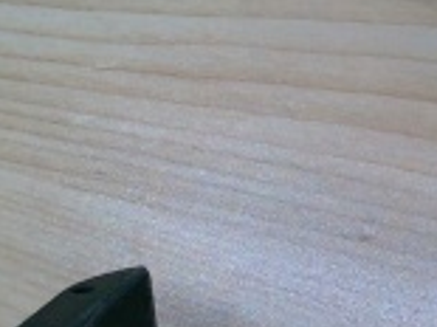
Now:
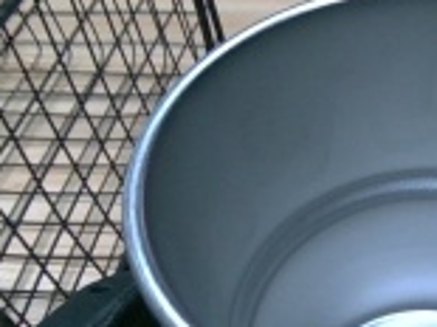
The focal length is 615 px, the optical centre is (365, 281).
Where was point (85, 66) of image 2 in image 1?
out of view
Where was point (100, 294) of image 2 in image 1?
on the gripper
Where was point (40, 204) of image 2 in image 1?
out of view
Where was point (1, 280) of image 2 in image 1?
out of view
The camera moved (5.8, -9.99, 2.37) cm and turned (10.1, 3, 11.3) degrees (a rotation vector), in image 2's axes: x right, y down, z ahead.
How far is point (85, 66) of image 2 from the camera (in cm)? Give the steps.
In image 1: out of view, so can't triangulate
Estimated depth ≈ 23.5 cm
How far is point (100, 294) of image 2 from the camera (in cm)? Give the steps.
In image 1: it moves with the camera, so can't triangulate
Estimated depth ≈ 7.8 cm
